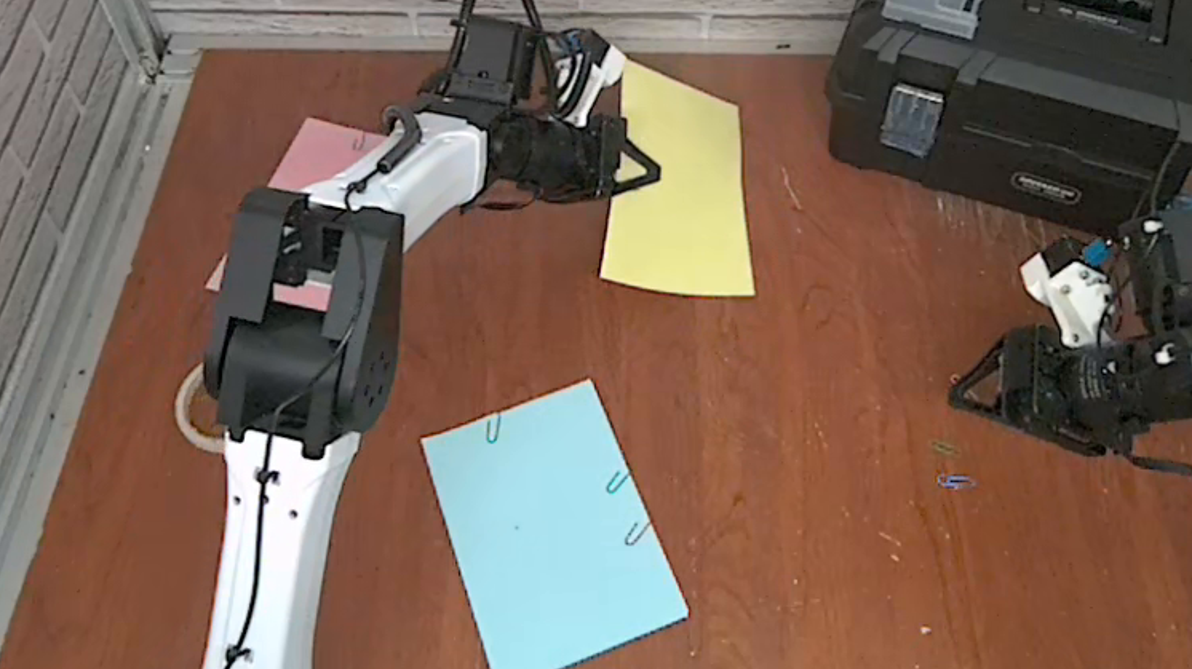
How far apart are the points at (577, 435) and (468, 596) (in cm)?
15.1
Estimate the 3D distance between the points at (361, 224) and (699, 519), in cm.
41.5
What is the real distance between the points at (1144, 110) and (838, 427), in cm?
36.6
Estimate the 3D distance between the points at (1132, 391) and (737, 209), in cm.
43.5
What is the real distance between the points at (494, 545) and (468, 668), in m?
0.092
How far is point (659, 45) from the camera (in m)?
1.257
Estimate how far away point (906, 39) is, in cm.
99.8
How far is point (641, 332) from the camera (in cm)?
101.2
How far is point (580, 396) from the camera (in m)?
0.974
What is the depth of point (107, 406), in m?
0.970
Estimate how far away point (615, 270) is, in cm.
99.5
